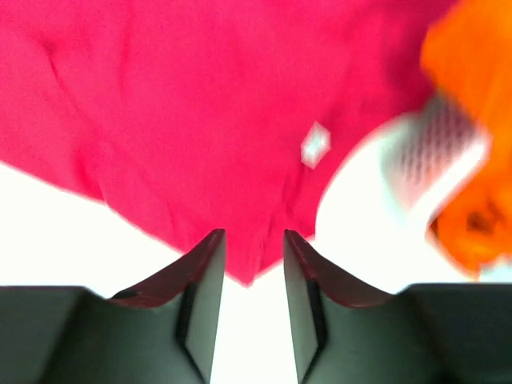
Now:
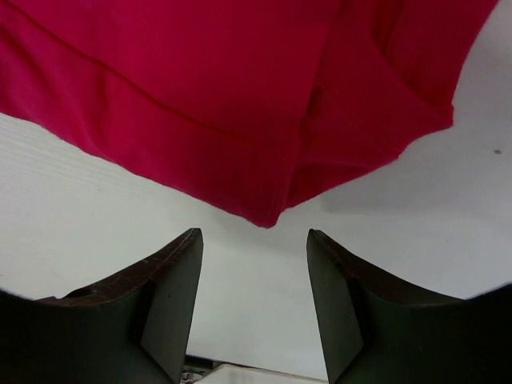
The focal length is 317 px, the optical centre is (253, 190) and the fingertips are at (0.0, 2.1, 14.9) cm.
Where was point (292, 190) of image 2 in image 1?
[261, 263]
